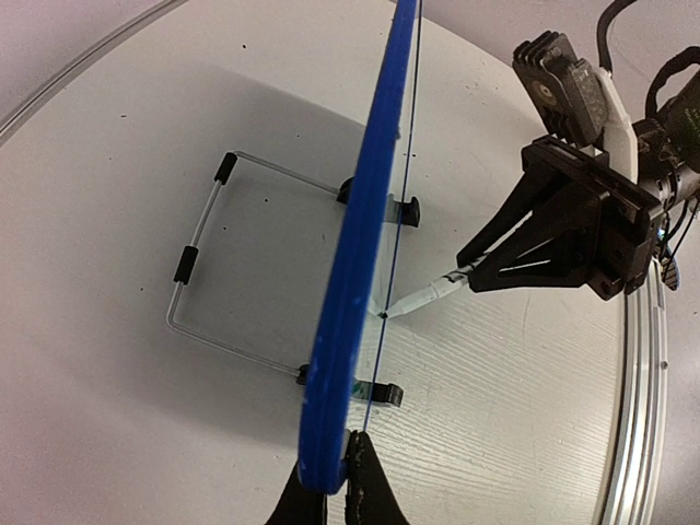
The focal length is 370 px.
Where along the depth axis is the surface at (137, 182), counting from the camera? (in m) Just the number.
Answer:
0.276
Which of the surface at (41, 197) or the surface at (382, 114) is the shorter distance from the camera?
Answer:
surface at (382, 114)
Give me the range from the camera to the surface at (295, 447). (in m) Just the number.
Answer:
0.227
